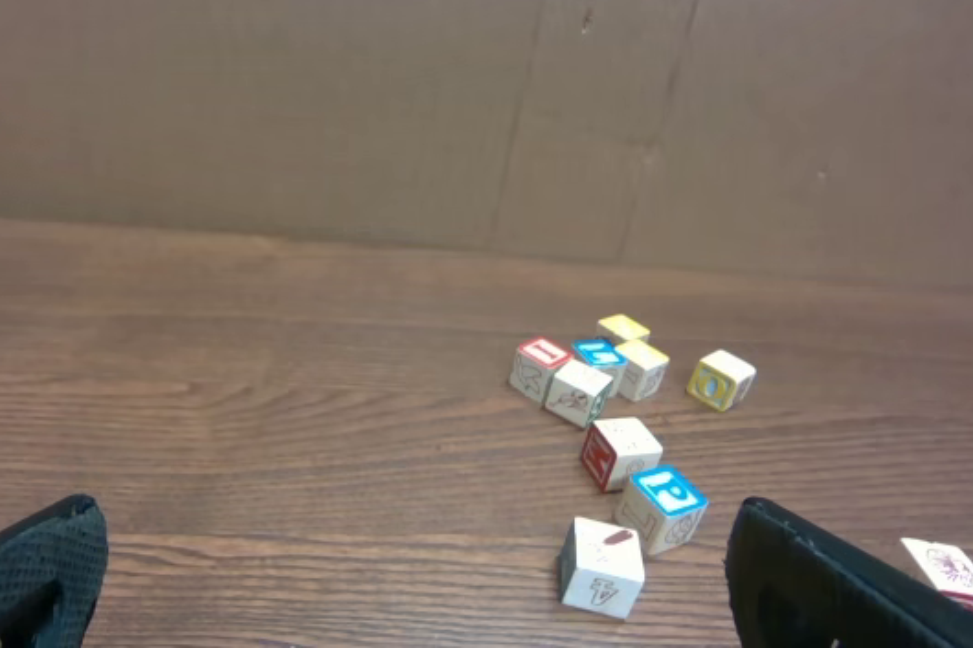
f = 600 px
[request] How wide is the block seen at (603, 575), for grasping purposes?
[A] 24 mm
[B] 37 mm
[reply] B
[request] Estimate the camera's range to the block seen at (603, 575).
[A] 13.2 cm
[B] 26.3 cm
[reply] B
